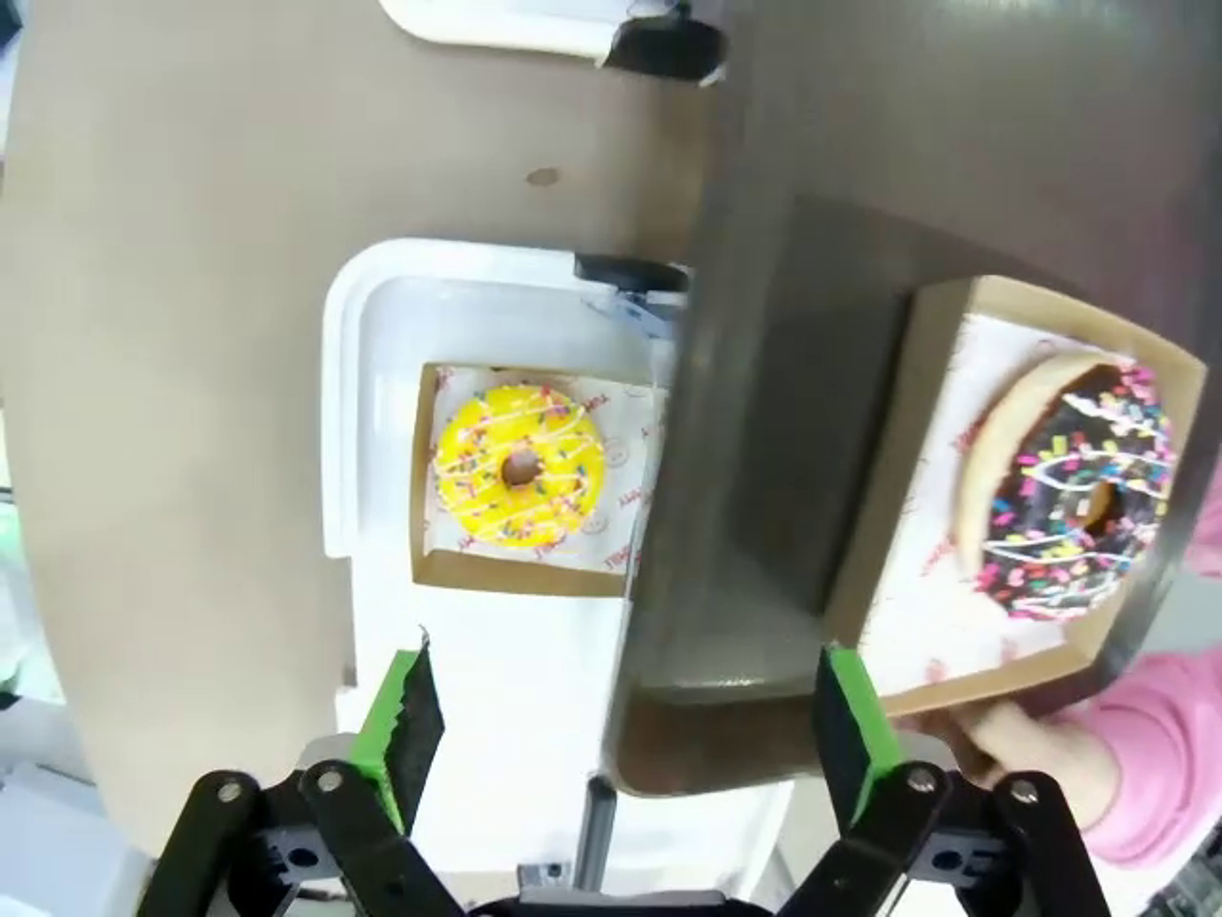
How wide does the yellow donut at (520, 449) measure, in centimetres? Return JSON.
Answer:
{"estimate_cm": 9.0}
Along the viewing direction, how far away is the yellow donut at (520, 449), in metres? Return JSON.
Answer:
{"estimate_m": 0.366}
